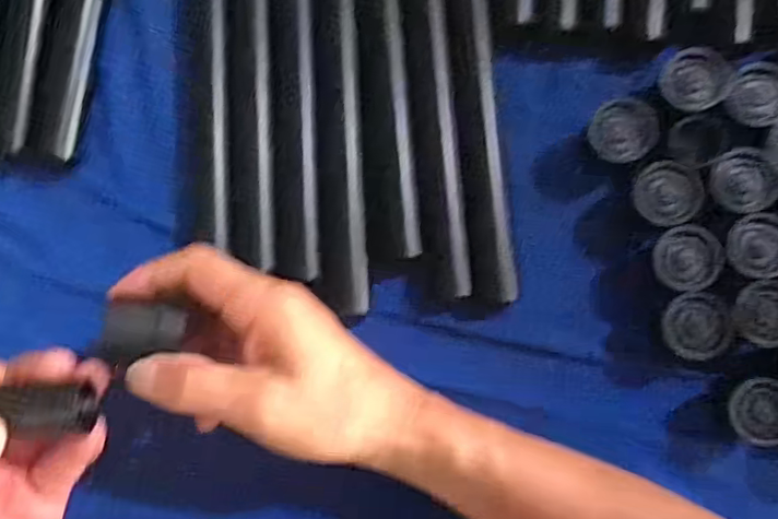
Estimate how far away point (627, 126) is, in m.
0.339
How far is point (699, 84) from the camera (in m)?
0.339
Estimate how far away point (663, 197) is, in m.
0.332
